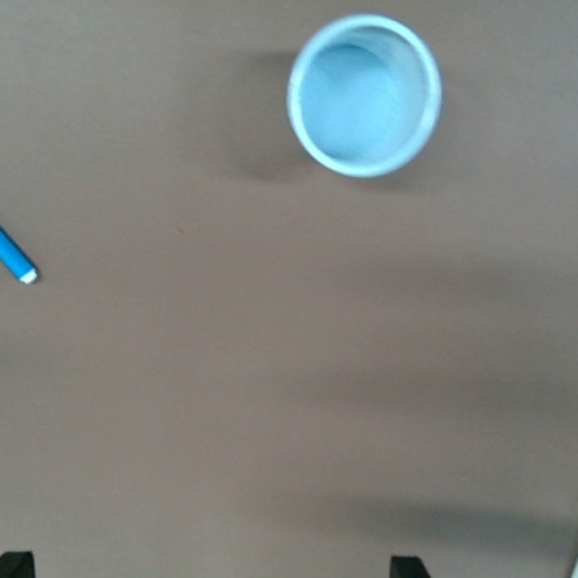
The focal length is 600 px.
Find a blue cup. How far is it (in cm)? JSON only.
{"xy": [364, 95], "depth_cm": 44.5}
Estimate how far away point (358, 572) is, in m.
0.610
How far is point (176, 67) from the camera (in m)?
0.442
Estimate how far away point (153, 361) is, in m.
0.524
